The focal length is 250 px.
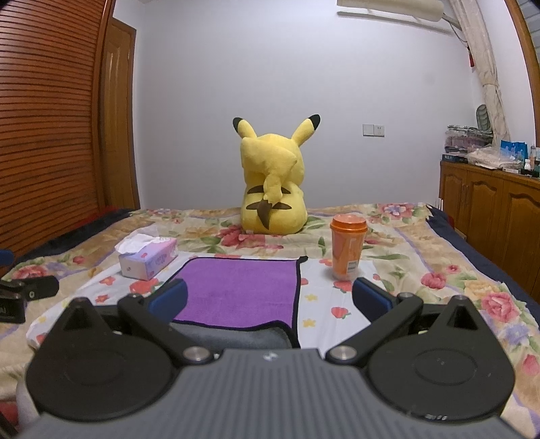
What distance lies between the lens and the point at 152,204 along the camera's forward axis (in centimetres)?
204.6

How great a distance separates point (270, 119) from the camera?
173.2 centimetres

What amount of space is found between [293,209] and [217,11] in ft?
6.186

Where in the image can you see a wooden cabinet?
(488, 202)

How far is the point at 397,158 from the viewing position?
66.10 inches

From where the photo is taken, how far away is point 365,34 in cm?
143.5

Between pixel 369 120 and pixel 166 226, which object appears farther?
pixel 369 120

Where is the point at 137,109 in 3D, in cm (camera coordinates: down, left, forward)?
(-98.9, 118.6, 180.7)

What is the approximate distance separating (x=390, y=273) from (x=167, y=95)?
6.668 feet

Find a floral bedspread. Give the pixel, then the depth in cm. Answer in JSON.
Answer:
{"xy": [422, 250], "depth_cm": 68.0}

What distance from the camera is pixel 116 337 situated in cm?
5.4

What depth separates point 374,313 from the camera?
0.101m

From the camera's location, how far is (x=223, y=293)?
48.3 centimetres

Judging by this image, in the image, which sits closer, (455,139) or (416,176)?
(455,139)

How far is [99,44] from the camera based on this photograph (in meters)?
0.739

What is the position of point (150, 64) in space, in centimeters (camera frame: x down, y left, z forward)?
(-137.7, 106.7, 167.6)

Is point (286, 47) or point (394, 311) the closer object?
point (394, 311)

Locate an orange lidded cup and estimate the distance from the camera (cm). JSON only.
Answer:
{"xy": [348, 250], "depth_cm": 50.2}

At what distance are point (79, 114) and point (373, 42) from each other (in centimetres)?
197.3

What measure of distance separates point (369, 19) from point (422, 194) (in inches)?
58.60
